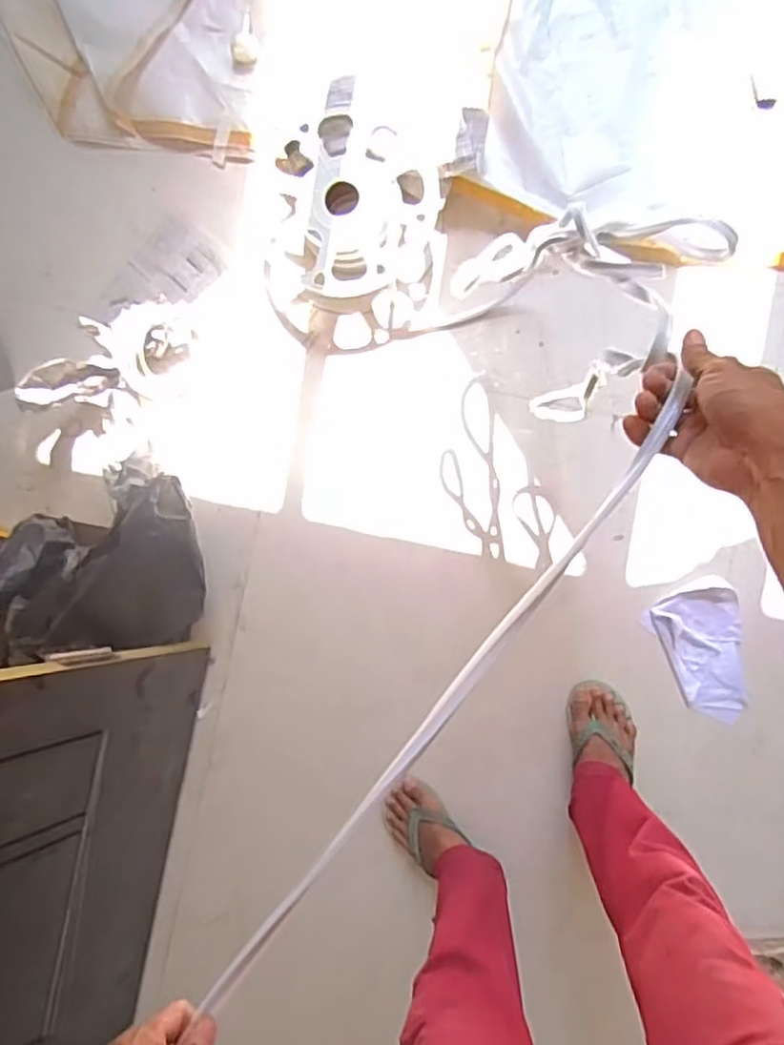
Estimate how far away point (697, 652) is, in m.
1.083
